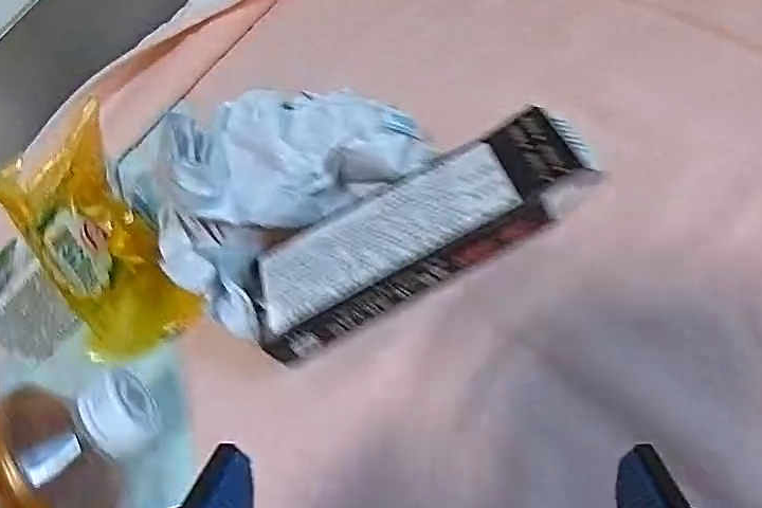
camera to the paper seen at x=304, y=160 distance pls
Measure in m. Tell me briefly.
The paper seen at x=304, y=160 sits 0.240 metres from the camera.
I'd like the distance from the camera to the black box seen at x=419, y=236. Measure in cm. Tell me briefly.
The black box seen at x=419, y=236 lies at roughly 22.0 centimetres from the camera.
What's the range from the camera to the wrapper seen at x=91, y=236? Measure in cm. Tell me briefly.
From the viewpoint of this photo, the wrapper seen at x=91, y=236 is 24.2 centimetres away.
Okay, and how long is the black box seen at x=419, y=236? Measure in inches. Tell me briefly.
The longest visible dimension of the black box seen at x=419, y=236 is 5.1 inches.
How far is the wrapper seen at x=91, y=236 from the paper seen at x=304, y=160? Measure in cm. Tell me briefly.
Going straight from the wrapper seen at x=91, y=236 to the paper seen at x=304, y=160 covers 9.5 centimetres.
